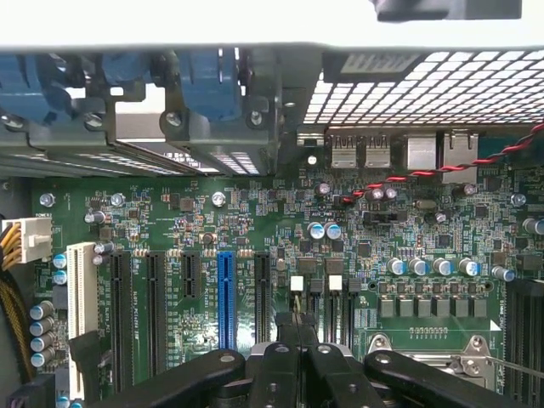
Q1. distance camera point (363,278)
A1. ~19.5 cm

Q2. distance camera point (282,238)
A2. ~19.5 cm

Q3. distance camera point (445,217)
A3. ~18.2 cm

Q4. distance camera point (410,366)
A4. ~8.9 cm

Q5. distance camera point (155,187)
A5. ~19.6 cm

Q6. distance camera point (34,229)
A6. ~18.2 cm

